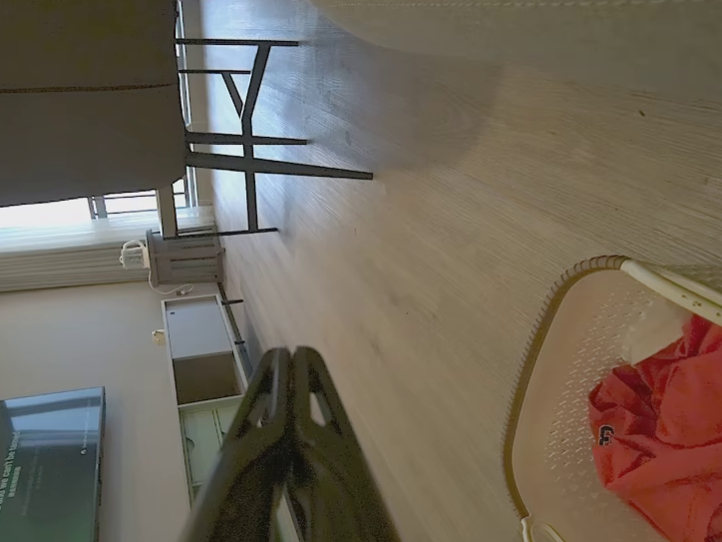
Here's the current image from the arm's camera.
- Which is nearer in depth, the point at <405, 452> or the point at <165, 530>?
- the point at <405, 452>
- distance the point at <478, 473> and the point at <110, 211>
A rough figure will do.
- approximately 323 centimeters
- Is it the point at <77, 128> or the point at <110, 211> that's farther from the camera?
- the point at <110, 211>
- is the point at <478, 473> closer than 40 centimeters to the camera
Return a boolean.
- false
- In the actual world, the point at <165, 530> is how far from the point at <420, 431>? A rough figure will do.
- approximately 147 centimeters
